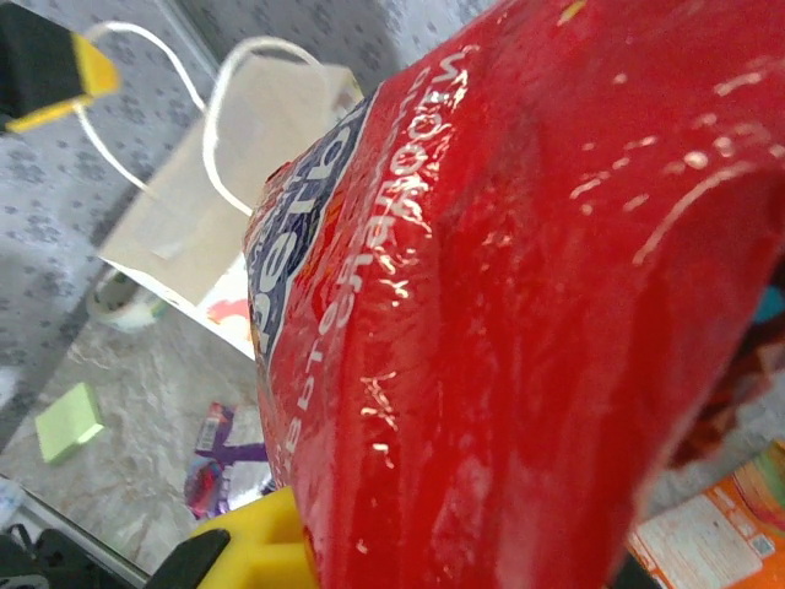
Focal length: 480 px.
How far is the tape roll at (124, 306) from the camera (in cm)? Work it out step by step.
Actual size ~ 9.6 cm
Edge pixels: (94, 287), (150, 323)
Size in pixels = sqrt((150 - 94)**2 + (323 - 287)**2) = 67 px
Distance = focal length * actual size / size in pixels = 480 * 9.6 / 67 = 68.8 cm
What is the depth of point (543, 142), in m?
0.063
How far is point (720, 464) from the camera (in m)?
0.397
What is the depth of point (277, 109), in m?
0.408
